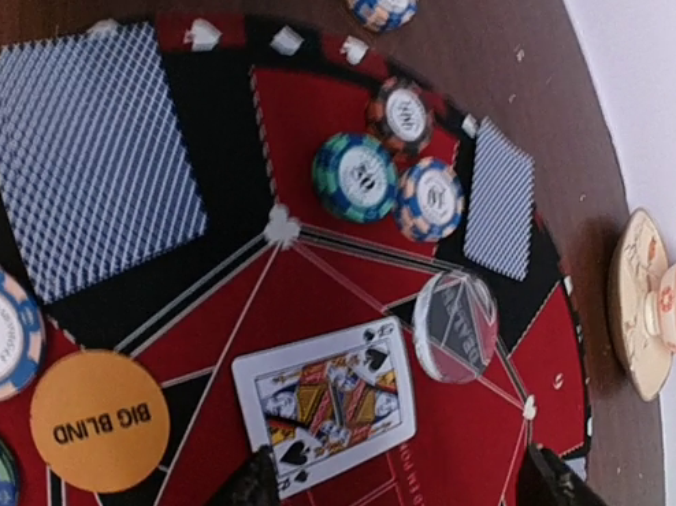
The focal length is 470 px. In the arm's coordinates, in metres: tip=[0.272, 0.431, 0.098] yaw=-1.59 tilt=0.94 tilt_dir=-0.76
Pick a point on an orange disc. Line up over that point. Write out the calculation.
Orange disc: at (100, 410)
Spot straight below the gripper: (236, 414)
Offset right in the image ≈ -0.051 m
Offset up in the image ≈ 0.003 m
Image right, in the arm's axes = (cos(yaw), sin(yaw)) = (cos(-1.59), sin(-1.59)) = (-0.019, -1.000)
Image up, in the arm's axes = (-sin(yaw), cos(yaw)) = (1.000, -0.019)
Move = offset right × image right + offset up × image up = -0.051 × (-0.019, -1.000) + 0.003 × (1.000, -0.019) = (0.004, 0.051) m
New position = tip + move = (0.272, 0.431) + (0.004, 0.051) = (0.276, 0.482) m
Distance to move = √(0.004² + 0.051²) = 0.051 m
Lined up before moving (within 0.02 m)? 0.051 ≥ 0.02, so no
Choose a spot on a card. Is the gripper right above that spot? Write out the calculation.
Card: at (327, 400)
Spot straight below the gripper: (236, 414)
Offset right in the image ≈ 0.042 m
Offset up in the image ≈ 0.004 m
Image right, in the arm's axes = (cos(yaw), sin(yaw)) = (cos(-1.59), sin(-1.59)) = (-0.019, -1.000)
Image up, in the arm's axes = (-sin(yaw), cos(yaw)) = (1.000, -0.019)
Move = offset right × image right + offset up × image up = 0.042 × (-0.019, -1.000) + 0.004 × (1.000, -0.019) = (0.003, -0.042) m
New position = tip + move = (0.272, 0.431) + (0.003, -0.042) = (0.275, 0.389) m
Distance to move = √(0.003² + (-0.042)²) = 0.042 m
Lined up (within 0.02 m)? 0.042 ≥ 0.02, so no
